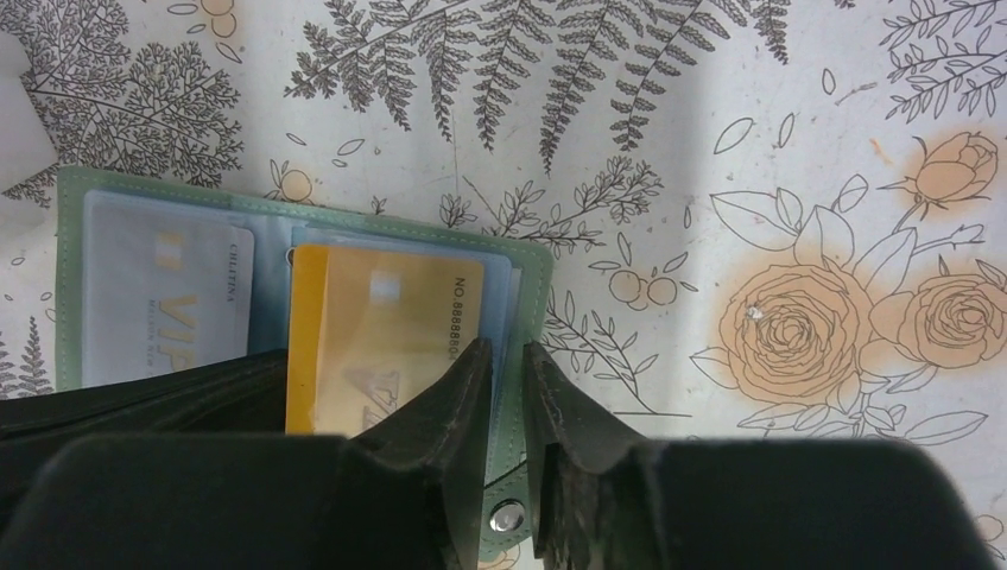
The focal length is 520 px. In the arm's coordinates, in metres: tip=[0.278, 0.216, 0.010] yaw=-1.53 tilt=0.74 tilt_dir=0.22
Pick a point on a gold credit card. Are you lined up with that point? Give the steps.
Gold credit card: pixel (382, 303)
Spot straight below the gripper: (508, 349)
Gap right in the image: about -0.032 m
Gap up in the image: about 0.016 m
Image right, in the arm's axes = (cos(yaw), sin(yaw)) = (cos(-1.53), sin(-1.53)) = (0.041, -0.999)
Image up, in the arm's axes = (-sin(yaw), cos(yaw)) = (0.999, 0.041)
Move = gap right * image right + gap up * image up = -0.032 * (0.041, -0.999) + 0.016 * (0.999, 0.041) = (0.015, 0.033) m
New position = tip + move = (0.278, 0.216) + (0.015, 0.033) = (0.293, 0.249) m
Distance to move = sqrt(0.015^2 + 0.033^2) = 0.036 m
Lined up (within 0.02 m)? 0.036 >= 0.02, so no
